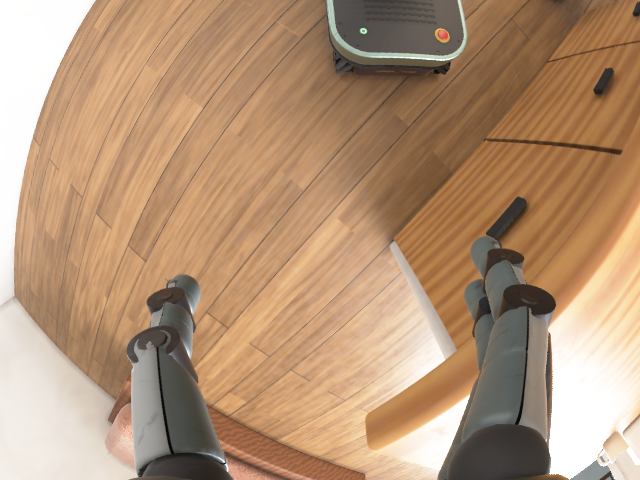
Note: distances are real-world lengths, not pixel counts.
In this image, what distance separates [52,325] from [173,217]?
1.736m

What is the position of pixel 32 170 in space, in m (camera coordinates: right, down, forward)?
(-1.770, -0.428, 1.026)

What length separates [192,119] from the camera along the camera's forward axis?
954mm

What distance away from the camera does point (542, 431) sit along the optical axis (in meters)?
0.029

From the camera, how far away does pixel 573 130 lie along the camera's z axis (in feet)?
1.491

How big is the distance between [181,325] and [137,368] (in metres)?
0.028

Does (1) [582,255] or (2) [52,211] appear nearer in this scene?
(1) [582,255]

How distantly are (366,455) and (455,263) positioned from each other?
188.5 cm

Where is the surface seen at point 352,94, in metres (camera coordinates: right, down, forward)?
(0.117, -0.524, 0.910)

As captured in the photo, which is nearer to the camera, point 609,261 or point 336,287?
point 609,261

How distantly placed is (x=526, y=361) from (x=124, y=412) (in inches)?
73.35

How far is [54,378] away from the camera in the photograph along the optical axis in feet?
4.323

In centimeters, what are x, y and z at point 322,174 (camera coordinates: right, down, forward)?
(0.9, -24.2, 101.4)

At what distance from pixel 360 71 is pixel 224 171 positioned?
2.043 feet

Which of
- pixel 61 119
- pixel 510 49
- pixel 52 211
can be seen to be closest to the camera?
pixel 510 49

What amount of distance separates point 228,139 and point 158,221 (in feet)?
1.615

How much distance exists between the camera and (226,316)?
1246mm

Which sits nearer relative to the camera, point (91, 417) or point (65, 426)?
point (65, 426)

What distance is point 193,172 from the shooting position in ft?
3.366

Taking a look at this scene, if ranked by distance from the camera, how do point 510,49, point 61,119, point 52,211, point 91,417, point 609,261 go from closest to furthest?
point 609,261 < point 510,49 < point 61,119 < point 52,211 < point 91,417

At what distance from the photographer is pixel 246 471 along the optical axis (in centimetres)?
131.5

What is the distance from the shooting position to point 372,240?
3.579 feet

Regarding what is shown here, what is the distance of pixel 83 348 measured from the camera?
1464mm
